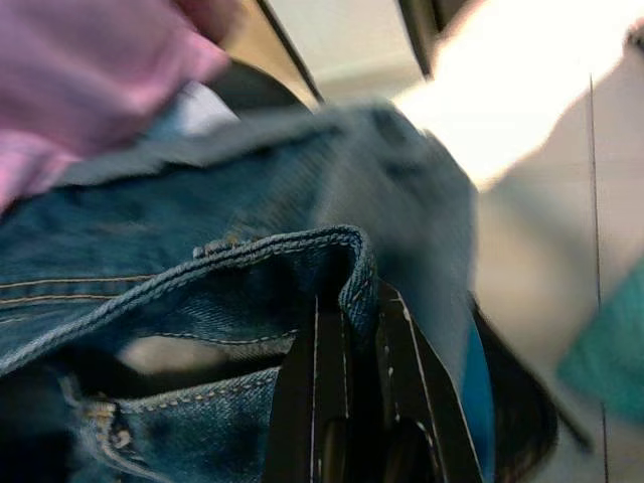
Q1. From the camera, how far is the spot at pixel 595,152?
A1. It's about 93.2 centimetres away.

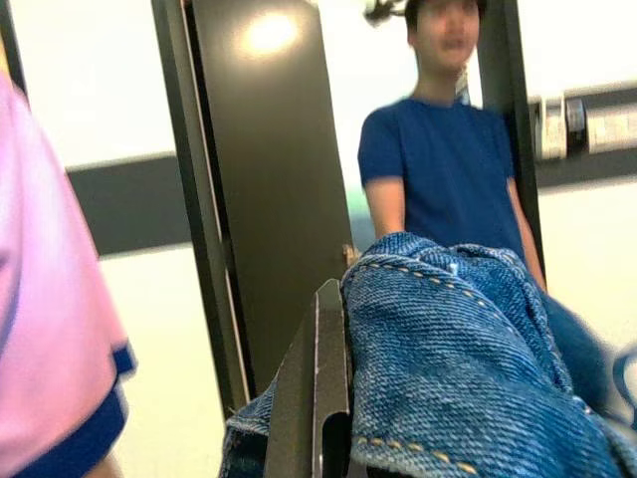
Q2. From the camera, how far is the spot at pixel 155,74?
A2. It's about 110.6 centimetres away.

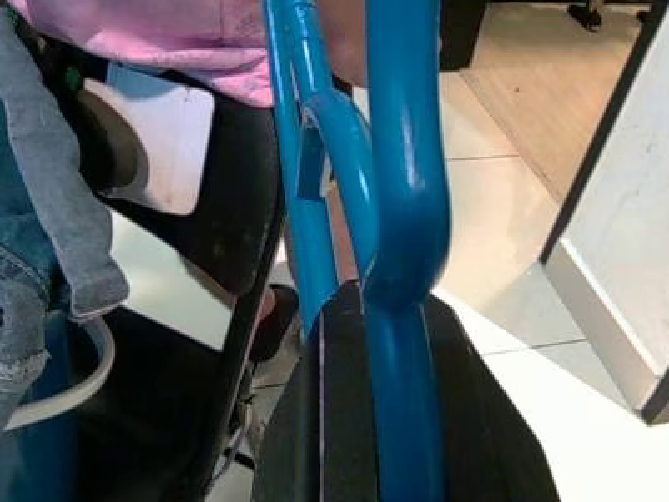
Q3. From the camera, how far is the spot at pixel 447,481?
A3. It's about 6.7 centimetres away.

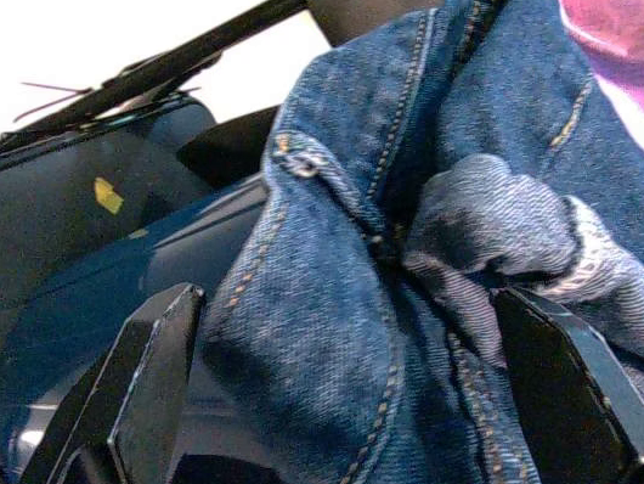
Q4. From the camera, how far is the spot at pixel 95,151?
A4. It's about 50.9 centimetres away.

